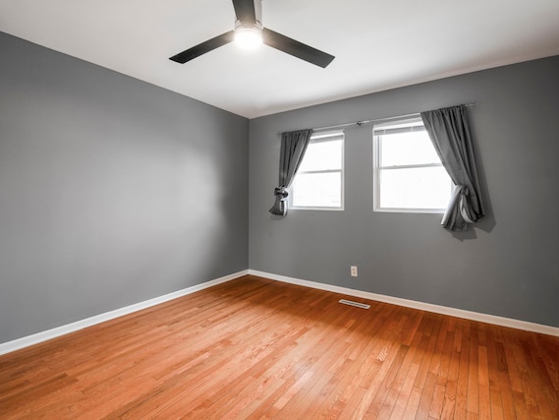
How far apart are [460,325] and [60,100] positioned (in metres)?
4.47

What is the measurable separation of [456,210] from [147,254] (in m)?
3.52

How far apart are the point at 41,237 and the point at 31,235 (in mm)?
69

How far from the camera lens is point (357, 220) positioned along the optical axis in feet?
11.5

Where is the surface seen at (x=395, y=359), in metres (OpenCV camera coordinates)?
(0.93, 1.19, 2.11)

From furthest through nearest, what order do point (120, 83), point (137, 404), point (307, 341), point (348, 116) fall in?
point (348, 116) → point (120, 83) → point (307, 341) → point (137, 404)

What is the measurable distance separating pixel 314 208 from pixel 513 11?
108 inches

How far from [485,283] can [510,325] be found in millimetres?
427

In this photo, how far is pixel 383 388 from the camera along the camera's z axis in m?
1.80

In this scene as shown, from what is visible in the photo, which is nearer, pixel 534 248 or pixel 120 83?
pixel 534 248

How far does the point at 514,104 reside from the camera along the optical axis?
2558 mm

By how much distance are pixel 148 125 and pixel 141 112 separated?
15cm

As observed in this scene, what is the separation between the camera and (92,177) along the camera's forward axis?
284 cm

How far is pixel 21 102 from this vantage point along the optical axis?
7.94 ft

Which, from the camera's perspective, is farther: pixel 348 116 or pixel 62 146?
pixel 348 116

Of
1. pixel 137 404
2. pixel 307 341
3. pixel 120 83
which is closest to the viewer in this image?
pixel 137 404

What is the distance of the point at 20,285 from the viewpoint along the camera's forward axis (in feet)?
7.94

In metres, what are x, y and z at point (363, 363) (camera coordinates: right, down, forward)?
(0.66, 1.20, 2.08)

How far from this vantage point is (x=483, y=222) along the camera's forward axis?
2706mm

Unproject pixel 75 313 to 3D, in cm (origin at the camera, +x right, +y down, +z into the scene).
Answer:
(-199, 101, 272)

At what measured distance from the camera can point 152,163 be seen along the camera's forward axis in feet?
10.9

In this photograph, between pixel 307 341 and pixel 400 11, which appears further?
pixel 307 341

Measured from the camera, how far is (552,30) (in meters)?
2.07
